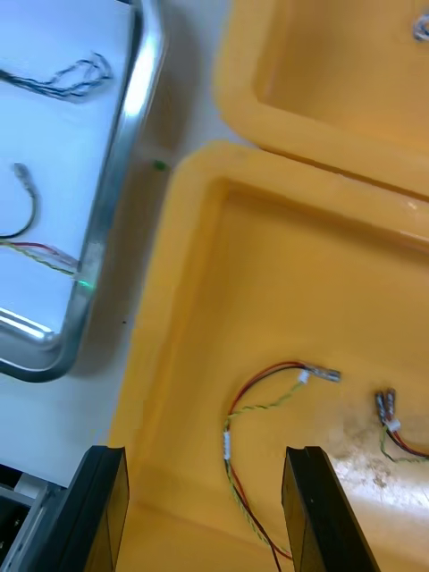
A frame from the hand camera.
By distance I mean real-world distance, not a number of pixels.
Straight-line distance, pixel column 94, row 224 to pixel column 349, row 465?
About 24.6 cm
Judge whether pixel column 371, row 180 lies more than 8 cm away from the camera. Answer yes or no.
Yes
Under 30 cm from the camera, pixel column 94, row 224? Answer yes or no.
Yes
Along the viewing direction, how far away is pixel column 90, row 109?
About 21.4 cm
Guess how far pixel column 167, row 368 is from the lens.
About 25.3 cm
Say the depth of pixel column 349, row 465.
About 25.7 cm
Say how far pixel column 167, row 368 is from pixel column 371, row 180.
About 17.7 cm
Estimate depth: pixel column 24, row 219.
About 23.9 cm
